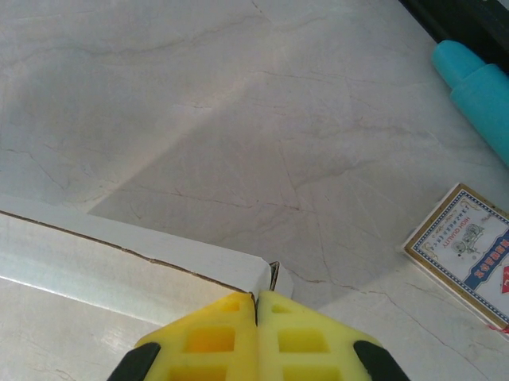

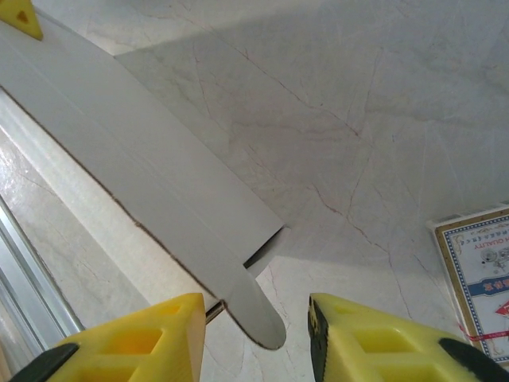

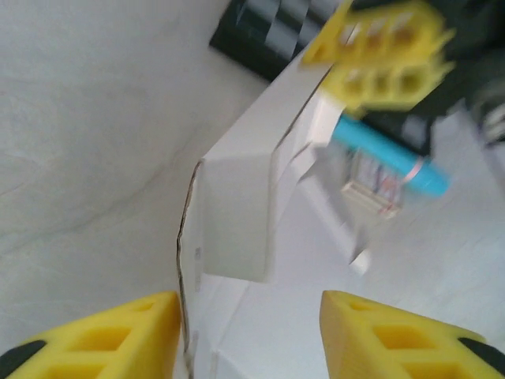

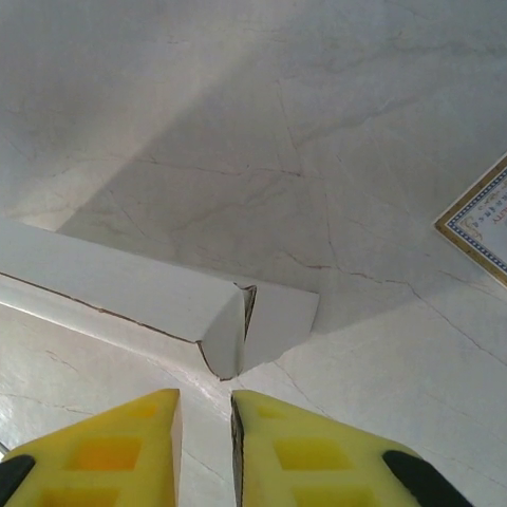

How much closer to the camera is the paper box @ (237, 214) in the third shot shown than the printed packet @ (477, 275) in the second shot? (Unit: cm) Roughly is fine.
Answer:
9
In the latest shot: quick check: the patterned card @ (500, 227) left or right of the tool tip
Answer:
right
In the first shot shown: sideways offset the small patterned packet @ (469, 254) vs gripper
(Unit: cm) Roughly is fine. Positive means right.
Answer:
13
